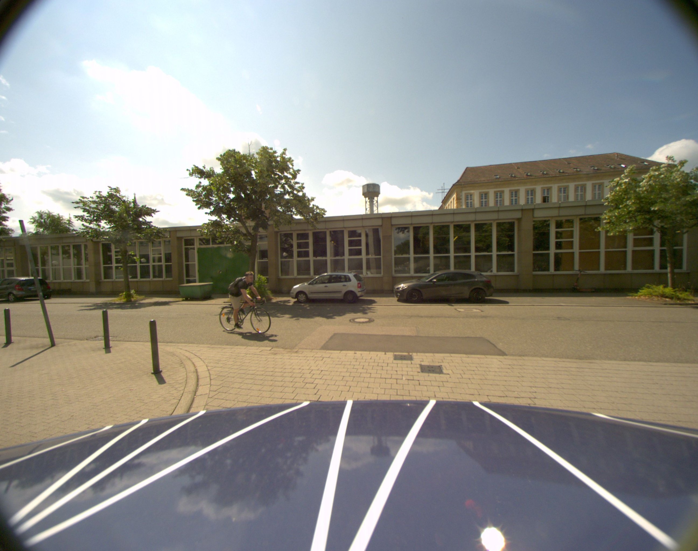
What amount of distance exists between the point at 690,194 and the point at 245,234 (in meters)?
22.1

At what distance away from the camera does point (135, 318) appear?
9.54 metres

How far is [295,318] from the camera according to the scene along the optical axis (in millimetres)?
9027

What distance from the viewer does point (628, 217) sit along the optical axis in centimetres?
964

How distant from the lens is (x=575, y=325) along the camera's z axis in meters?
7.49

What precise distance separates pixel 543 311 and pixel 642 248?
29.0ft

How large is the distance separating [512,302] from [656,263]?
818 centimetres

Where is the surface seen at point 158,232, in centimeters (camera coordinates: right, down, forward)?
(-1234, -297, 1577)

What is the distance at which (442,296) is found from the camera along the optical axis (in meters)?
10.9

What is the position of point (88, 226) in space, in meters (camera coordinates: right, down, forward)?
(-15.33, -3.01, 14.37)

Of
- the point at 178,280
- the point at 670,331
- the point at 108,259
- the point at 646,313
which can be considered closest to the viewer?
the point at 670,331

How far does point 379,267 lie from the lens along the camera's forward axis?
15544 millimetres

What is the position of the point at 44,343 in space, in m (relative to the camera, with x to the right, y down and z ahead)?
(-8.29, 1.76, 6.63)

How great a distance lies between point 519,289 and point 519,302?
196cm

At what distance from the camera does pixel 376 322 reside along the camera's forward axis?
8.46 meters

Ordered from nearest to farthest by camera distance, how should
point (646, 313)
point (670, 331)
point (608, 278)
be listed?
point (670, 331) < point (646, 313) < point (608, 278)

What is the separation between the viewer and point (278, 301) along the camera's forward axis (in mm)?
13534

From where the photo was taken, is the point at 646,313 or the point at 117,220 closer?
the point at 646,313

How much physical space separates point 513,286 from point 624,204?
5711 millimetres

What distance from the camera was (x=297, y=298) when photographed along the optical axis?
12.2 metres

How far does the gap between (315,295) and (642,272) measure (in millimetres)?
17288

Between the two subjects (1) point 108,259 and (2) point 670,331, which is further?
(1) point 108,259

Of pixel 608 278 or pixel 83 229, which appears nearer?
pixel 608 278
